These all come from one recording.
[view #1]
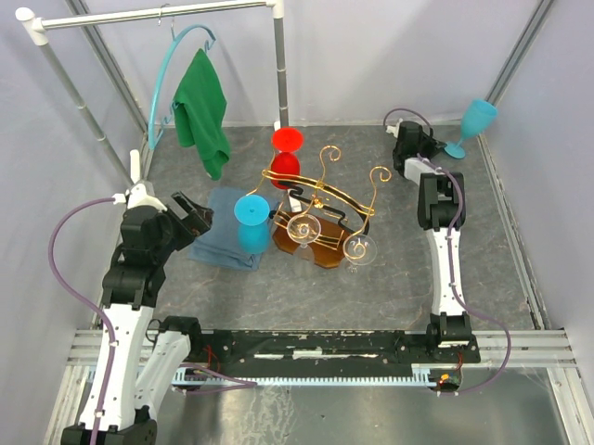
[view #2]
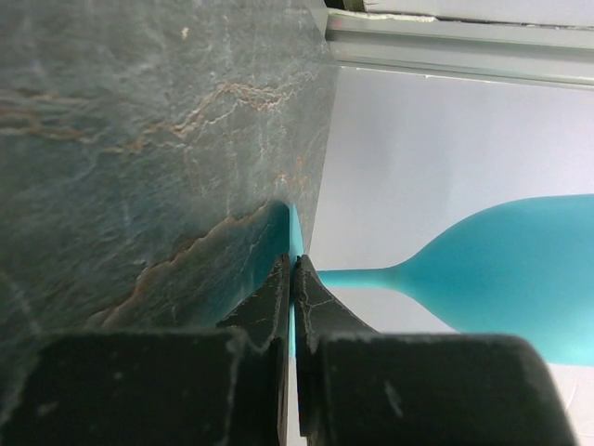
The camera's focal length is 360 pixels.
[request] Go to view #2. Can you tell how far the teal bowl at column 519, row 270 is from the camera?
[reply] 0.134 m
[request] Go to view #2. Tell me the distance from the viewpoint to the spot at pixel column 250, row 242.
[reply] 0.145 m
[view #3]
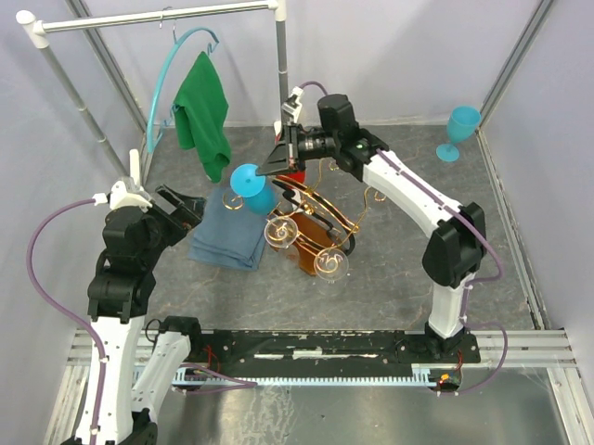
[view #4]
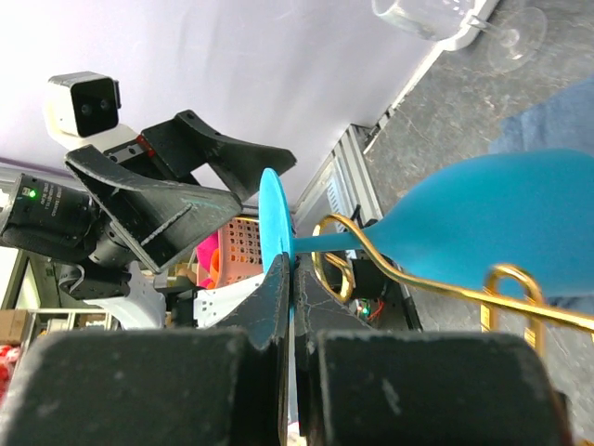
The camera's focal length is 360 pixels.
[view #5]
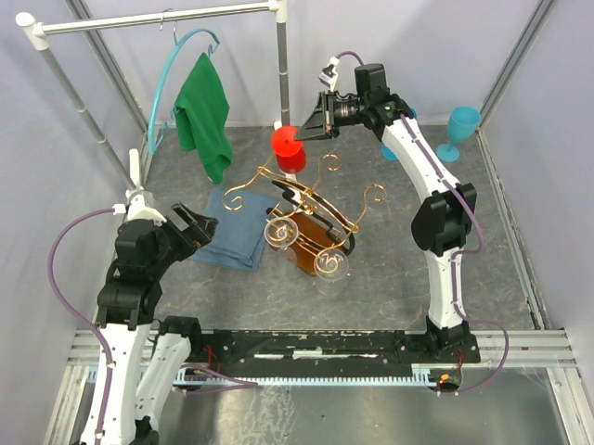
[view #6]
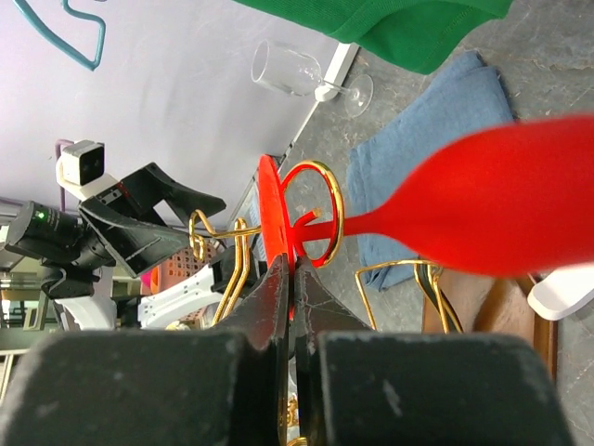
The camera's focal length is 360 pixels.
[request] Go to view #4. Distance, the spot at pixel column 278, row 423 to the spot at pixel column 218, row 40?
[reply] 0.569 m
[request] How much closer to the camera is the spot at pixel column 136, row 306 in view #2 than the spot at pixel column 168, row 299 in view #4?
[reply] 0.512 m
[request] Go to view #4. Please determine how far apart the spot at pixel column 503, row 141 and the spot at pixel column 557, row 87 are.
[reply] 0.068 m
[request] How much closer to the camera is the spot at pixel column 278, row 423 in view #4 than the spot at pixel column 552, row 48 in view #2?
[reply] 0.164 m
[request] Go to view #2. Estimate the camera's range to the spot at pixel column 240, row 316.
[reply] 0.084 m
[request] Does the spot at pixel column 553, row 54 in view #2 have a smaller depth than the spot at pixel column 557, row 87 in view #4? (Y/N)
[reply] Y
